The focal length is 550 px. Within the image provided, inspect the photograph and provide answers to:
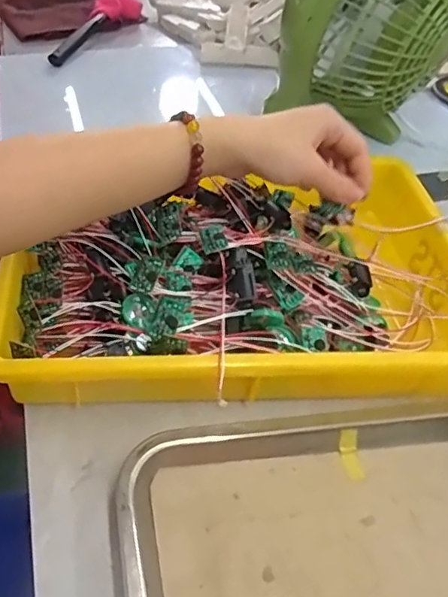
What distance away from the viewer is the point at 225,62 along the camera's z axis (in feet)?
2.62

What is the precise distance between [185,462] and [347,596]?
0.386 ft

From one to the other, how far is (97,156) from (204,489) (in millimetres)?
224

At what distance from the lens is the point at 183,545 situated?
33.7cm

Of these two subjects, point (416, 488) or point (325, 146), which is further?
point (325, 146)

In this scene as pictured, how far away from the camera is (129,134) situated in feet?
1.15

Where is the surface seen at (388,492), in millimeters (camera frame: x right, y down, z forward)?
(103, 125, 383)

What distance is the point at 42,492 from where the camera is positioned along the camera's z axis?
34.6 centimetres

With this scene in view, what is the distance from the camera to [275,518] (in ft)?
1.18

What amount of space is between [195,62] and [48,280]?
50.5 centimetres

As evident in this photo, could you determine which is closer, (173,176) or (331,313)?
(173,176)

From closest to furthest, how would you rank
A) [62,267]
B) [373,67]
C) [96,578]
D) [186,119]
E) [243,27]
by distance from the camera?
1. [96,578]
2. [186,119]
3. [62,267]
4. [373,67]
5. [243,27]

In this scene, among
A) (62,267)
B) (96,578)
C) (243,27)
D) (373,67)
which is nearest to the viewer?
(96,578)

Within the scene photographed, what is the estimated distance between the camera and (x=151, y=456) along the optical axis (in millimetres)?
361

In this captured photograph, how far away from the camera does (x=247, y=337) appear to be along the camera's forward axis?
382 mm

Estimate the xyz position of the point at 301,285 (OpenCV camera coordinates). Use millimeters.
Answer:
(56, -11, 442)

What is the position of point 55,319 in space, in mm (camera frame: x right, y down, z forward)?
(-126, 15, 391)

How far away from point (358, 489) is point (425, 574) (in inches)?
2.22

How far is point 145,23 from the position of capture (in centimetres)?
91.0

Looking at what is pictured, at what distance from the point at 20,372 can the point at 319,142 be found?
10.41 inches

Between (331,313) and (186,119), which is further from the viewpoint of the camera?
(331,313)

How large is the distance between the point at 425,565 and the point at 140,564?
16.9cm

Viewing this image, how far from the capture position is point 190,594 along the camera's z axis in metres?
0.32
